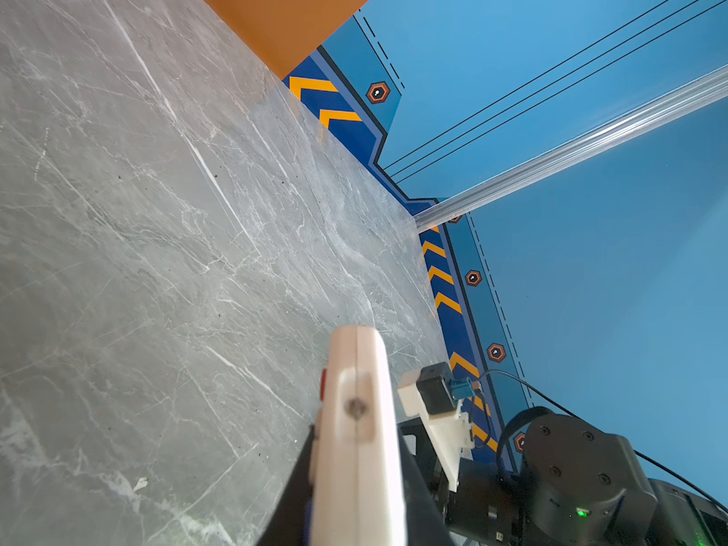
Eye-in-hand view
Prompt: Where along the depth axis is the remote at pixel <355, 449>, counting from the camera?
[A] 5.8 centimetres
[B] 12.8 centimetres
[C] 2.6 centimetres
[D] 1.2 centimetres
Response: [A] 5.8 centimetres

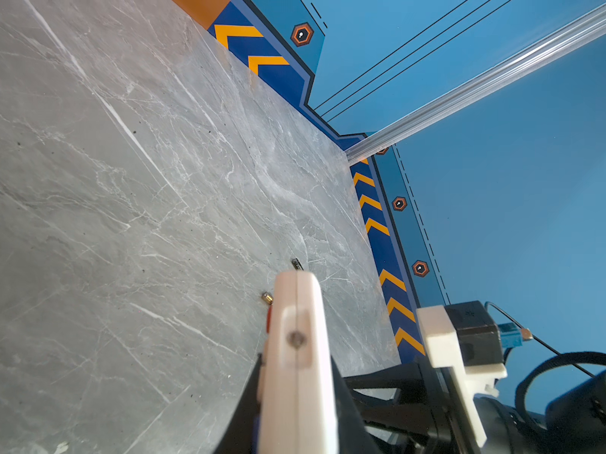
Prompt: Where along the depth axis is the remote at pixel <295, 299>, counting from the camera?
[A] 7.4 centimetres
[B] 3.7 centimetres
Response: [A] 7.4 centimetres

